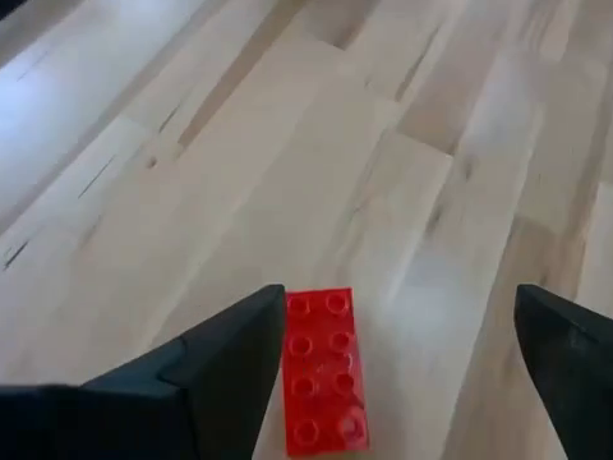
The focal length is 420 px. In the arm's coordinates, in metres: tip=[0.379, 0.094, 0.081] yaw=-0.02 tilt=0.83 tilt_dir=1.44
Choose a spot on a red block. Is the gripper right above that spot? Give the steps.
Red block: pixel (326, 415)
Spot straight below the gripper: (365, 365)
Offset right in the image ≈ -0.018 m
Offset up in the image ≈ -0.022 m
Image right, in the arm's axes = (cos(yaw), sin(yaw)) = (cos(-0.02), sin(-0.02)) = (1.000, -0.020)
Image up, in the arm's axes = (-sin(yaw), cos(yaw)) = (0.020, 1.000)
Move = offset right · image right + offset up · image up = -0.018 · (1.000, -0.020) + (-0.022) · (0.020, 1.000) = (-0.018, -0.022) m
Goal = tip + move = (0.379, 0.094) + (-0.018, -0.022) = (0.361, 0.072) m
Distance to move = √((-0.018)² + (-0.022)²) = 0.028 m
Lined up (within 0.02 m)? 0.028 ≥ 0.02, so no
